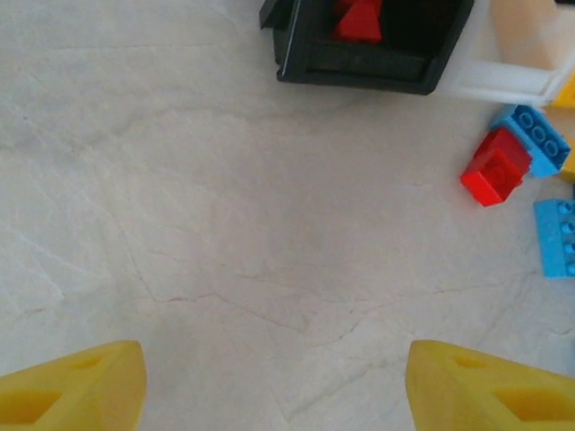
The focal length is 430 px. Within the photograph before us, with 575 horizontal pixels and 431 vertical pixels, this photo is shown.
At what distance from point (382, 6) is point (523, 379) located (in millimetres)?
318

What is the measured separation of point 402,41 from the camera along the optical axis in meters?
0.314

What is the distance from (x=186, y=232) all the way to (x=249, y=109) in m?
0.094

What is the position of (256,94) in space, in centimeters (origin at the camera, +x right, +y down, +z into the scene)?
(-2.1, -8.3, 29.1)

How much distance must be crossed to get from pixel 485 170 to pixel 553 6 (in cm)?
15.7

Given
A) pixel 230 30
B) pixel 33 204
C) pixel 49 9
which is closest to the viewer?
pixel 33 204

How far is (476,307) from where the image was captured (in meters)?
0.326

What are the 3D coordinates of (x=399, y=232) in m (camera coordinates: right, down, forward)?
(0.081, 0.012, 0.313)

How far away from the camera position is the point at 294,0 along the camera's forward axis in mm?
241

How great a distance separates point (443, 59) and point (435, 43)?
0.012 m

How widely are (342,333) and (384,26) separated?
230 millimetres

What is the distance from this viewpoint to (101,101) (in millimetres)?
251

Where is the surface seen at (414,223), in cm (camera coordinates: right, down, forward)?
(9.3, 0.6, 31.9)

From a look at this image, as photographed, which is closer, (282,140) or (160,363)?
(160,363)

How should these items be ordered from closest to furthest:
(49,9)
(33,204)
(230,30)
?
(33,204), (49,9), (230,30)

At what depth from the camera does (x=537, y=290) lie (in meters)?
0.352

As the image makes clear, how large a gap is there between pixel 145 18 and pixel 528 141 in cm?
30.5

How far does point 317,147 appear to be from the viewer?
30.1 cm

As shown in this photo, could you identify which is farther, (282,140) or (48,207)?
(282,140)

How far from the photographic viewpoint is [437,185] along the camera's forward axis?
0.335 meters

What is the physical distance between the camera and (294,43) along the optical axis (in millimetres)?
255

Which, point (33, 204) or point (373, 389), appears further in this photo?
point (373, 389)

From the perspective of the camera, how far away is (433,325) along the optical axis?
12.15 inches
